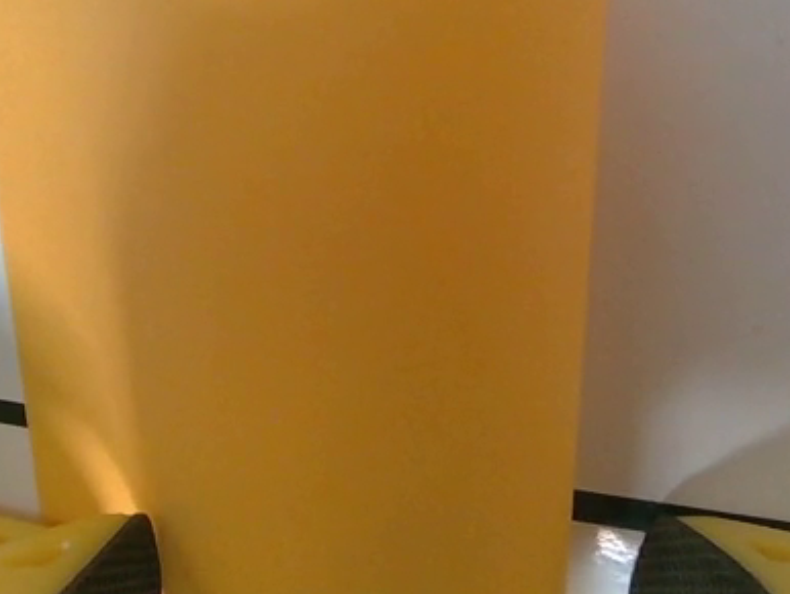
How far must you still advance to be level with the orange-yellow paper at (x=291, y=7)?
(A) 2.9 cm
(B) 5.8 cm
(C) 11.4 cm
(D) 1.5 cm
(D)
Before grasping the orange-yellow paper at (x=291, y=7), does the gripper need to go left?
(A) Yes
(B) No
(A)
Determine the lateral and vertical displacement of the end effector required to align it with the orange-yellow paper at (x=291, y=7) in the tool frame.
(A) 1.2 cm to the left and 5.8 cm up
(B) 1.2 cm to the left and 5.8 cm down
(A)
